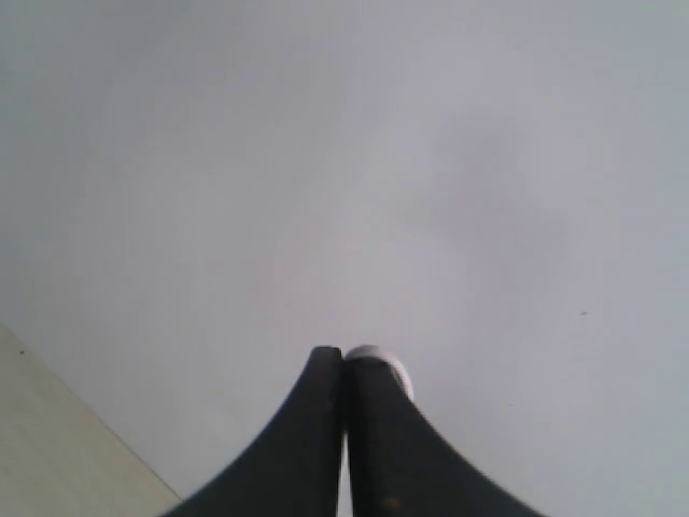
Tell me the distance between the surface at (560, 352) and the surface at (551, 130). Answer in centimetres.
19.0 cm.
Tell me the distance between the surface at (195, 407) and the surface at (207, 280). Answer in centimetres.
19.1 cm.
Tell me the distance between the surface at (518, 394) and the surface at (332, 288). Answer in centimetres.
21.2 cm.
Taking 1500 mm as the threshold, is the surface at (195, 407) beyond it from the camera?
No.
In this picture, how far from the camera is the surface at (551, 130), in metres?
0.434 m.
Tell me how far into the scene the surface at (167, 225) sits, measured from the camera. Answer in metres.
0.692 m.
